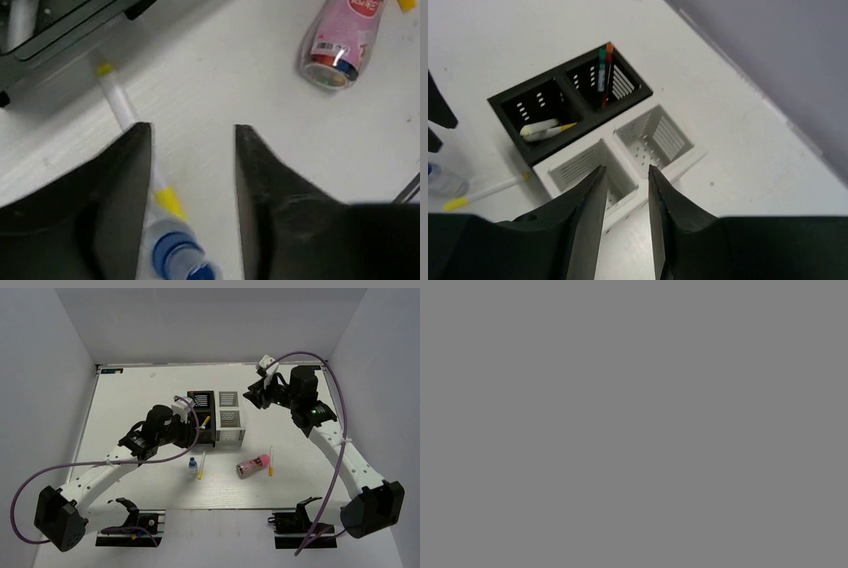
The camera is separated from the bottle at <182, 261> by 7.7 inches.
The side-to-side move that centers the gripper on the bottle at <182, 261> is 0.2 inches left.
